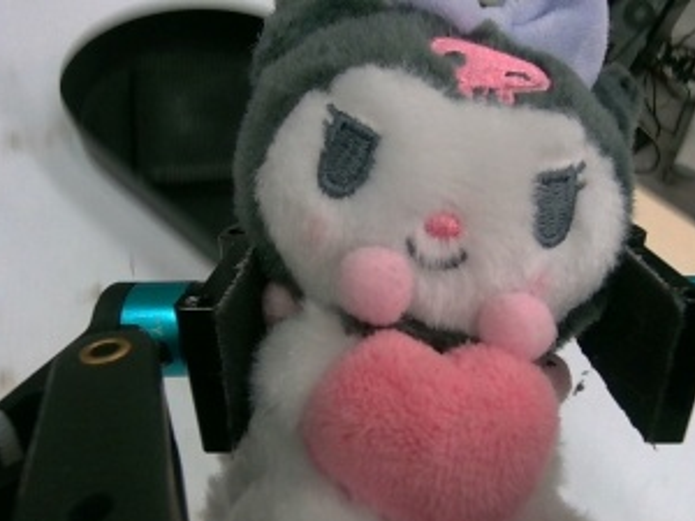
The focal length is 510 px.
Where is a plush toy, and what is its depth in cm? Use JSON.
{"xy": [432, 174], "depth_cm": 7.2}
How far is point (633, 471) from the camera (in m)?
0.226
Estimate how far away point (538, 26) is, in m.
0.083
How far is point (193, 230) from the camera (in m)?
0.237
